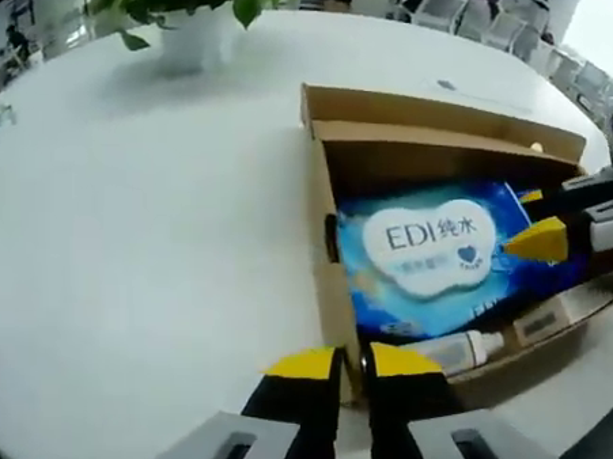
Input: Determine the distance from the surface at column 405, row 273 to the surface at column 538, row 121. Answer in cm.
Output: 57.4
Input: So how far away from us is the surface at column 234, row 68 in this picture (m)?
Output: 0.449
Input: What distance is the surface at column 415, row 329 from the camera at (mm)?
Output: 172
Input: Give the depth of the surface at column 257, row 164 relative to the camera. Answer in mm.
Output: 296
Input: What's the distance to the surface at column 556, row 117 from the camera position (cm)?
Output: 49.1
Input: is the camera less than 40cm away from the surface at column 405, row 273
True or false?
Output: True
